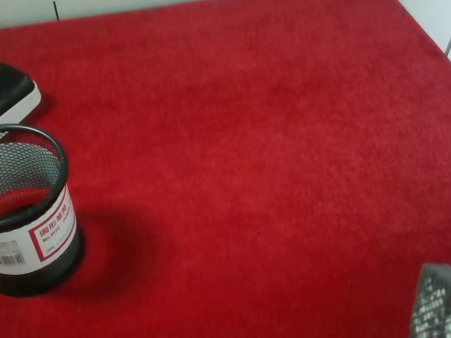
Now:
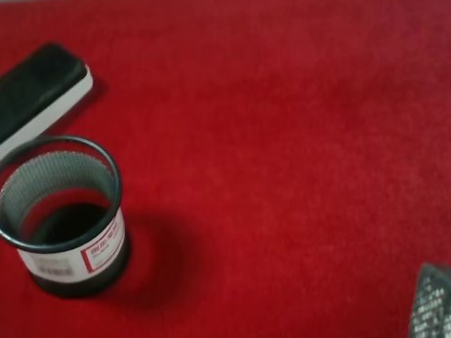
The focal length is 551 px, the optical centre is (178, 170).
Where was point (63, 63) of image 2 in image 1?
[9, 78]
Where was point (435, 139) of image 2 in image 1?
[371, 123]
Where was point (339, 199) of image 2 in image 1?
[286, 181]
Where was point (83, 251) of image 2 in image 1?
[32, 231]
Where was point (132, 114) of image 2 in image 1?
[81, 123]
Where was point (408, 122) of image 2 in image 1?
[344, 110]
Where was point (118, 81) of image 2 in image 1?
[67, 95]
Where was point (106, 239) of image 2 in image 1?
[55, 220]
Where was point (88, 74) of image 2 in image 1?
[36, 89]
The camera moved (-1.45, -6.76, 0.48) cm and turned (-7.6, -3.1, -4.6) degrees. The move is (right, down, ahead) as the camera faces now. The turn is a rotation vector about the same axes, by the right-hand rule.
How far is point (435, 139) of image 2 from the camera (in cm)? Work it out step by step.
In image 1: (371, 123)
Lens distortion: small
Corrected for the turn = (371, 123) rotated by (7.6, 3.1, 4.6) degrees = (415, 64)
Disparity in y = 64 − 139 = -75 px
Pixels from centre = 64 − 170 = -106 px
Depth = (focal length × move down − pixels from centre × move ahead) ÷ disparity = (551 × (-6.76) − (-106) × 0.48) ÷ (-75) = (-3724.76 − (-50.88)) ÷ (-75) = -3673.88 ÷ (-75) = 49.0 cm
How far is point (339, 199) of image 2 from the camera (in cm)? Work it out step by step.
In image 1: (286, 181)
Lens distortion: small
Corrected for the turn = (286, 181) rotated by (7.6, 3.1, 4.6) degrees = (320, 117)
Disparity in y = 117 − 199 = -82 px
Pixels from centre = 117 − 170 = -53 px
Depth = (focal length × move down − pixels from centre × move ahead) ÷ disparity = (551 × (-6.76) − (-53) × 0.48) ÷ (-82) = (-3724.76 − (-25.44)) ÷ (-82) = -3699.32 ÷ (-82) = 45.1 cm
